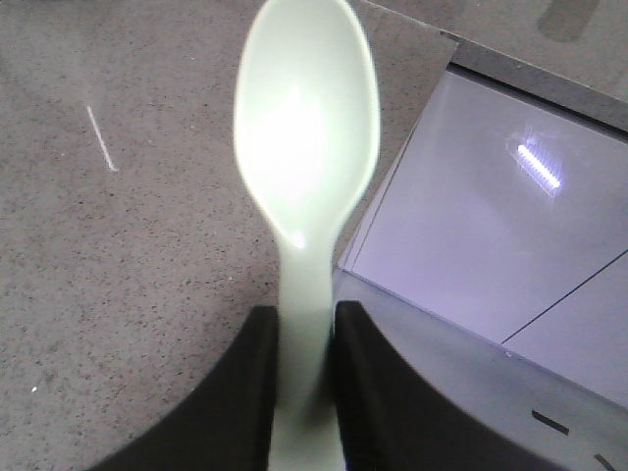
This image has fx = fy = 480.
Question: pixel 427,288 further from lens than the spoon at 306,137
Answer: Yes.

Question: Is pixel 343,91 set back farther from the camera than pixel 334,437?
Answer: Yes.

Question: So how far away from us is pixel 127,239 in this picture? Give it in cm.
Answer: 43.3

